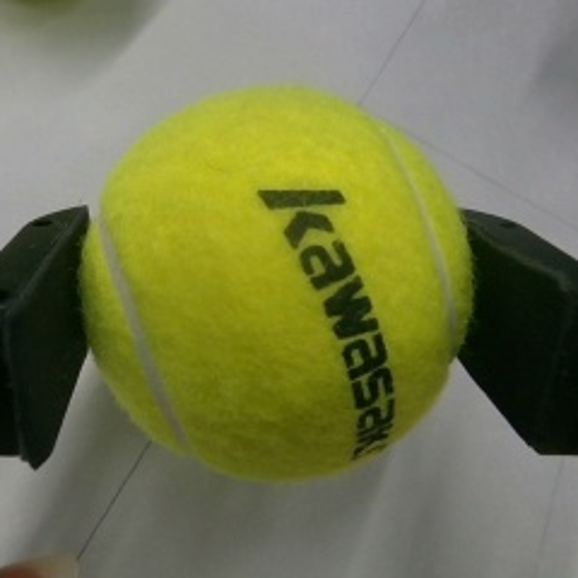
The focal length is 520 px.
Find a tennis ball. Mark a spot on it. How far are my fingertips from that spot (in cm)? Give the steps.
Where the fingertips would meet: at (256, 266), depth ≈ 10.8 cm
Tennis ball: at (278, 258), depth ≈ 5.8 cm
Ahead = object depth - fingertip depth = 5.8 - 10.8 = -5.0 cm
Right of the fingertips ≈ 0.0 cm
Down from the fingertips ≈ 0.1 cm
Straight-line distance = √(ahead² + right² + down²) = √((-5.0)² + 0.0² + 0.1²) = 5.0 cm
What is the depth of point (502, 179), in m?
0.169
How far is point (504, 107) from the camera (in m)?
0.184
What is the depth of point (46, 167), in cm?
14.1
